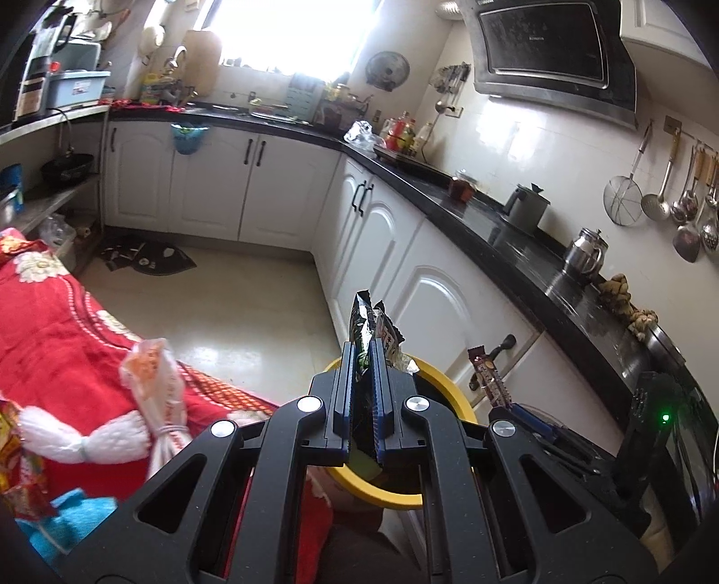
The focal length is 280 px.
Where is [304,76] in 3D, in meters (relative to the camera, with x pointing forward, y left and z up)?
(1.364, 0.354, 1.337)

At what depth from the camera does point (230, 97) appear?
130.6 centimetres

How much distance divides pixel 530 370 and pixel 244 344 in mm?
962

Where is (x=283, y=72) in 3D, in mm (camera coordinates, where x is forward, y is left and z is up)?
(1326, 486, 1361)

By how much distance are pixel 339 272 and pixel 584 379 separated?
95.1 centimetres

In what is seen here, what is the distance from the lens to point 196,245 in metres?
1.312

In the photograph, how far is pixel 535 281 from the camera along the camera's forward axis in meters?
0.339

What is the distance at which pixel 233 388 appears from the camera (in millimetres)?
259

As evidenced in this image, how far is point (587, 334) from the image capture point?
0.825 feet

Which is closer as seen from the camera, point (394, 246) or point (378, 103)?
point (394, 246)

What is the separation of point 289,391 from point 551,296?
0.855 m

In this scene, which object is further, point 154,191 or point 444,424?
point 154,191

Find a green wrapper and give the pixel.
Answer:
(369, 328)

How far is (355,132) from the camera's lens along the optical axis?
1.291m

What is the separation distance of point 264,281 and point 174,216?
612mm

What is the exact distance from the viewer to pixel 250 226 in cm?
135.3

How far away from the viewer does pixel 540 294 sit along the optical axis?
315mm

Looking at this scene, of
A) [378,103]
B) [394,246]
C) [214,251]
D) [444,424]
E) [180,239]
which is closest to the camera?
[444,424]
